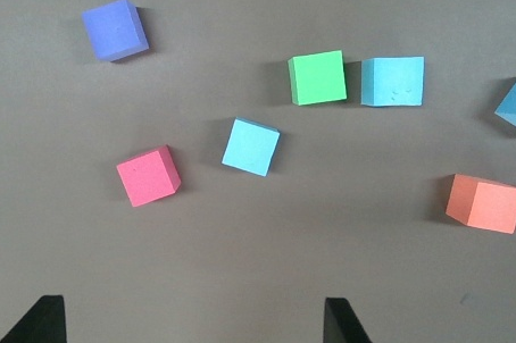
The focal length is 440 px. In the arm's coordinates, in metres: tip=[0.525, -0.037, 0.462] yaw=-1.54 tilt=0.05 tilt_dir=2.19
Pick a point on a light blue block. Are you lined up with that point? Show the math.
Light blue block: pixel (252, 141)
Spot straight below the gripper: (228, 162)
Gap right in the image ≈ 0.033 m
Gap up in the image ≈ 0.036 m
Image right, in the arm's axes = (cos(yaw), sin(yaw)) = (cos(-1.54), sin(-1.54)) = (0.031, -1.000)
Image up, in the arm's axes = (-sin(yaw), cos(yaw)) = (1.000, 0.031)
Move = gap right * image right + gap up * image up = 0.033 * (0.031, -1.000) + 0.036 * (1.000, 0.031) = (0.037, -0.032) m
Goal = tip + move = (0.525, -0.037) + (0.037, -0.032) = (0.562, -0.069) m
Distance to move = sqrt(0.037^2 + (-0.032)^2) = 0.049 m
Lined up (within 0.02 m)? 0.049 >= 0.02, so no
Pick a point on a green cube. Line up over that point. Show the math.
Green cube: pixel (315, 73)
Spot straight below the gripper: (228, 162)
Gap right in the image ≈ 0.111 m
Gap up in the image ≈ 0.120 m
Image right, in the arm's axes = (cos(yaw), sin(yaw)) = (cos(-1.54), sin(-1.54)) = (0.031, -1.000)
Image up, in the arm's axes = (-sin(yaw), cos(yaw)) = (1.000, 0.031)
Move = gap right * image right + gap up * image up = 0.111 * (0.031, -1.000) + 0.120 * (1.000, 0.031) = (0.123, -0.107) m
Goal = tip + move = (0.525, -0.037) + (0.123, -0.107) = (0.648, -0.144) m
Distance to move = sqrt(0.123^2 + (-0.107)^2) = 0.163 m
Lined up already (within 0.02 m)? 0.163 >= 0.02, so no
